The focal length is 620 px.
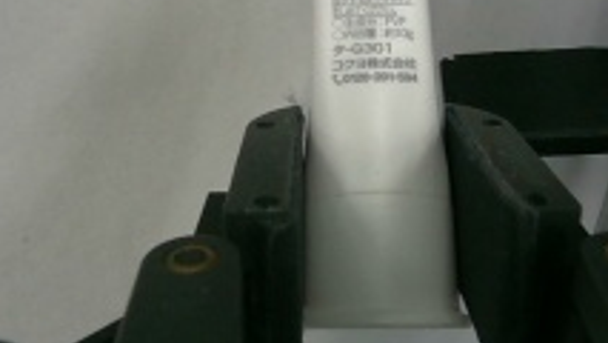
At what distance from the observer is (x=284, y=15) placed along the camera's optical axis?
181 mm

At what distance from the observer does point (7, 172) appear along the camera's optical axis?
161 millimetres

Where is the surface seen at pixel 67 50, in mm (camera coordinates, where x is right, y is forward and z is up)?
(-65, 168, 33)

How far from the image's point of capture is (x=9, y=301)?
15.7cm

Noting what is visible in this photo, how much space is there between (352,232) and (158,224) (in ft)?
0.315

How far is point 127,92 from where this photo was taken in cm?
17.0

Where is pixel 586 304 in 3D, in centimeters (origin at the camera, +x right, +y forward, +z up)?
(2.8, 6.2, -1.3)

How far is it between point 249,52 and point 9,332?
94 mm

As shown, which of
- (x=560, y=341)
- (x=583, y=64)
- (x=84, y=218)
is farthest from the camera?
(x=84, y=218)

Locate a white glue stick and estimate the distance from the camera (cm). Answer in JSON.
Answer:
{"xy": [366, 12], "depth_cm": 8.6}

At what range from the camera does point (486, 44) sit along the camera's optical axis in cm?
19.2

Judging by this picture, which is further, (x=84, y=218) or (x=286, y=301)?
(x=84, y=218)

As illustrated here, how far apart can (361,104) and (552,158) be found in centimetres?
12.6

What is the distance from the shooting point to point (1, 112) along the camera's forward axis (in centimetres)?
16.3

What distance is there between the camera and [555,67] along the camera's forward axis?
13.4 cm

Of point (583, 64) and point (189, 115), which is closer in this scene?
point (583, 64)

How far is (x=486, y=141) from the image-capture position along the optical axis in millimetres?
79
